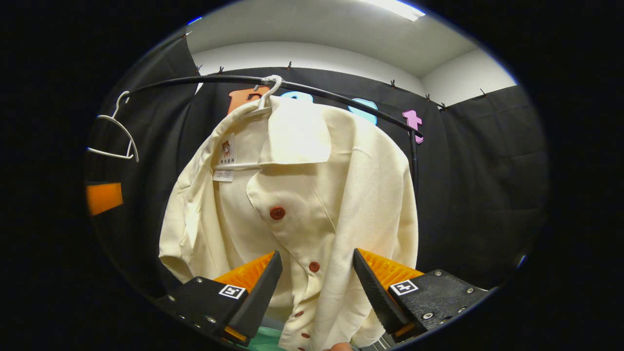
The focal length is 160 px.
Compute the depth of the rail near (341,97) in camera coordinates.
11.3 inches.
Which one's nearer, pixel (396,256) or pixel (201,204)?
Pixel (396,256).
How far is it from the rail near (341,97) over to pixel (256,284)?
14.2 inches.
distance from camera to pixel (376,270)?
3.6 inches.
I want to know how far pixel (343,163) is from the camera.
6.5 inches.
